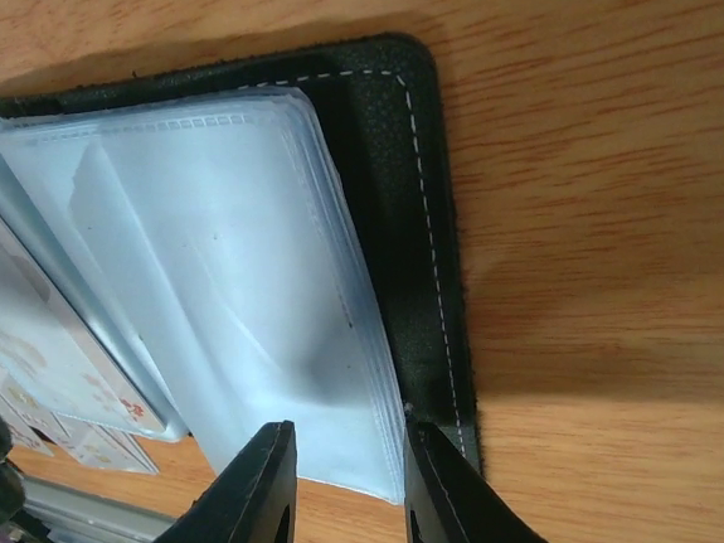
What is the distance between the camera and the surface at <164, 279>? 91 mm.
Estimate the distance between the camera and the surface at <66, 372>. 135 mm.
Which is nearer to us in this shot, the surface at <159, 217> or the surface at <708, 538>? The surface at <159, 217>.
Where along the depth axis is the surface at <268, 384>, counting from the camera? 101 mm.
